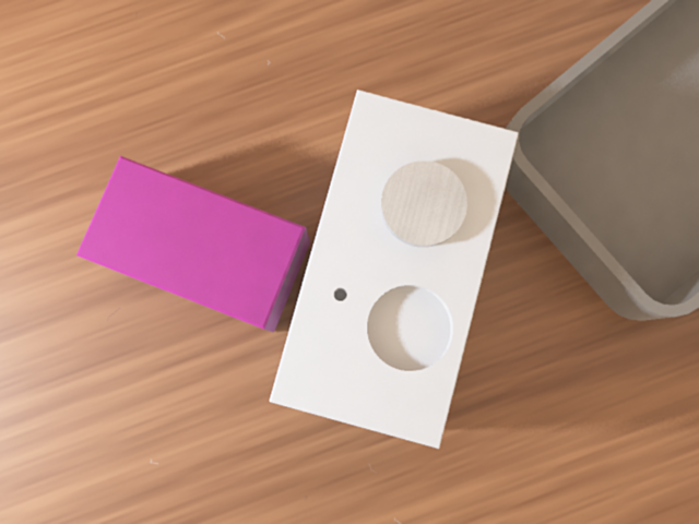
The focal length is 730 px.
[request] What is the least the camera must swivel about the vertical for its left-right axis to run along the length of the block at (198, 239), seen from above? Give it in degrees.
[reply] around 21°
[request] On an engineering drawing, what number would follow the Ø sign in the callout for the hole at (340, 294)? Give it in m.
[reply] around 0.006 metres
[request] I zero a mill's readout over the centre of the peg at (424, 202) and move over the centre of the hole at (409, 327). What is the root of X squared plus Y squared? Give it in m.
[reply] around 0.053 metres
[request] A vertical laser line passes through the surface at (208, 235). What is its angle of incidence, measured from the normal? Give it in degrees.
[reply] around 0°
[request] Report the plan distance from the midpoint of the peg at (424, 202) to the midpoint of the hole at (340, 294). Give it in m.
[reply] around 0.052 metres
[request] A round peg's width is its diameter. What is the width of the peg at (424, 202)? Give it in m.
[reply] around 0.037 metres
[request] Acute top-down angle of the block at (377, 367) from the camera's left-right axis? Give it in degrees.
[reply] around 75°
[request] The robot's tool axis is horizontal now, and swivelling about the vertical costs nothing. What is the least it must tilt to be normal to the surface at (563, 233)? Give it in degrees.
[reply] around 0°
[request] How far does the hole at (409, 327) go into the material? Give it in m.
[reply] around 0.007 metres
